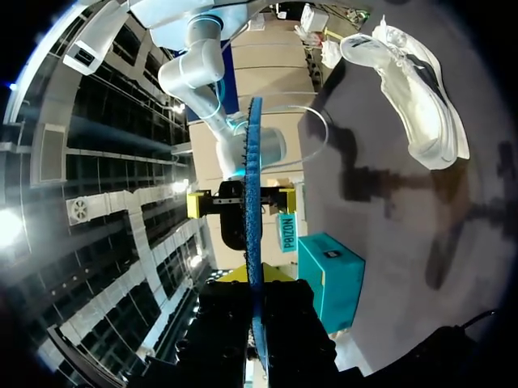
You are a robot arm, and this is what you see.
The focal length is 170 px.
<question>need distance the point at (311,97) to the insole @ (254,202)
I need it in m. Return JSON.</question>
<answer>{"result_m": 2.514}</answer>
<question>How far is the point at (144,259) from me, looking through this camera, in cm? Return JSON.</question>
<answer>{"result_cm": 457.4}</answer>
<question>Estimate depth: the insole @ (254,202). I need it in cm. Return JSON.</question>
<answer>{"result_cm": 8.2}</answer>
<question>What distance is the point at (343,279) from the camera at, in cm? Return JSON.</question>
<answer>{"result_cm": 42.0}</answer>
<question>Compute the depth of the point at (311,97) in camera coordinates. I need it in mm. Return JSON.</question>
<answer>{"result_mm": 2017}</answer>
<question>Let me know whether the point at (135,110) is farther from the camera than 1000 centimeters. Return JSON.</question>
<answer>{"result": false}</answer>
